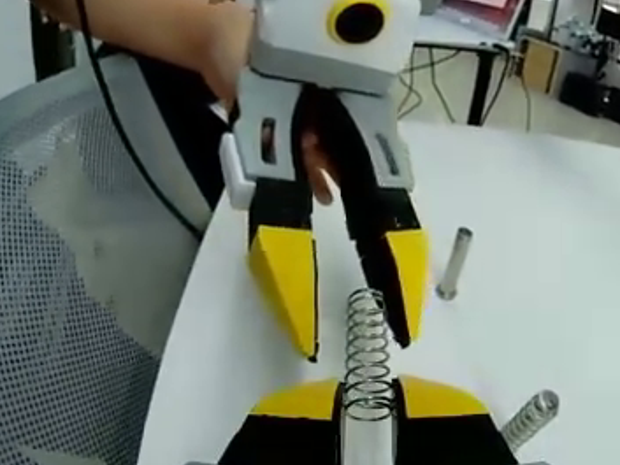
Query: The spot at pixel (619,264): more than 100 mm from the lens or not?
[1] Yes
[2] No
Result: 1
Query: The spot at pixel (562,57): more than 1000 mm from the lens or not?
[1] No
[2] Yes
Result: 2
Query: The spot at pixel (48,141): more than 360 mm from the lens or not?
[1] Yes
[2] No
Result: 2
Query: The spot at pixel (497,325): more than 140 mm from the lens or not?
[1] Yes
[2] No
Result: 1
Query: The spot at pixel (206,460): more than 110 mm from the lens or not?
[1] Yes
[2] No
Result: 1
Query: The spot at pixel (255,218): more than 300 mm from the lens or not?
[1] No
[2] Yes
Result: 1
